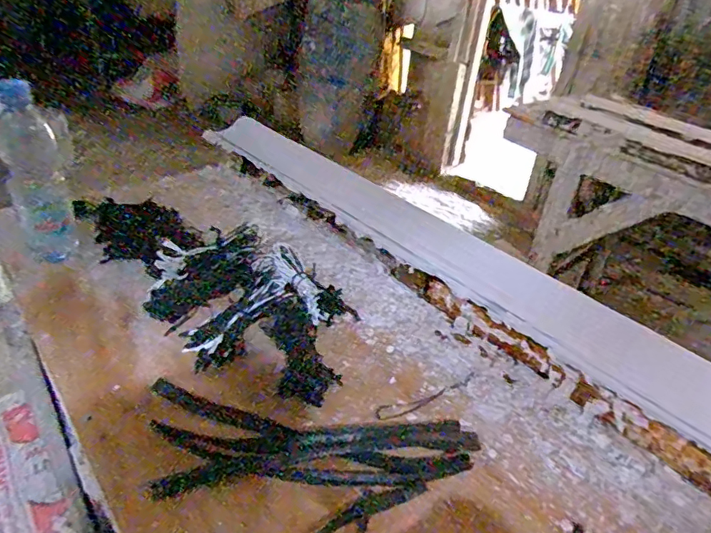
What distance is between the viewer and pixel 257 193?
2.916 ft

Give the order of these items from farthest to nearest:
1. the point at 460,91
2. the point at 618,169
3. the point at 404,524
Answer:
the point at 460,91
the point at 618,169
the point at 404,524

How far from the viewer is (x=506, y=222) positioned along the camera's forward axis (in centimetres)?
250.7

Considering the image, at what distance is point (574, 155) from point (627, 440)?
3.380 ft

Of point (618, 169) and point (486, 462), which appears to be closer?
point (486, 462)

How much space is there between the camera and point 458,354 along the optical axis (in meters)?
0.609

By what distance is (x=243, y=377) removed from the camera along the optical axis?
1.790ft

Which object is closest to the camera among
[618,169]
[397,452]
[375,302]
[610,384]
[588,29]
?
[397,452]

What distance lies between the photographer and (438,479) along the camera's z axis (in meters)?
0.478

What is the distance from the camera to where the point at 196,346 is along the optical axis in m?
0.553

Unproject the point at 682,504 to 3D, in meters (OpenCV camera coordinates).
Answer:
(0.302, 0.220, 0.475)

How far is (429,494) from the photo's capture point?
465 mm

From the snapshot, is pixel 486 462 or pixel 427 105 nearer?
pixel 486 462

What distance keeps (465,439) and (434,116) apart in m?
2.383

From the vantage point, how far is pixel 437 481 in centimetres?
47.5

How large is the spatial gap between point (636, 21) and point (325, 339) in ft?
5.711

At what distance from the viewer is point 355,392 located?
1.790 feet

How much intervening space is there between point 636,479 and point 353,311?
0.351m

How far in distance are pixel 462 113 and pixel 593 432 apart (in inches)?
93.00

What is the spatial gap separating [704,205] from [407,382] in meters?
0.993

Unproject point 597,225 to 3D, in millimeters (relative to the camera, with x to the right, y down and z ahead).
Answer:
(648, -111, 1361)

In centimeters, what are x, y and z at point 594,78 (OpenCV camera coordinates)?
(93.2, -73.7, 197.2)

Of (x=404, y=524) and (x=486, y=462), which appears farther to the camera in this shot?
(x=486, y=462)
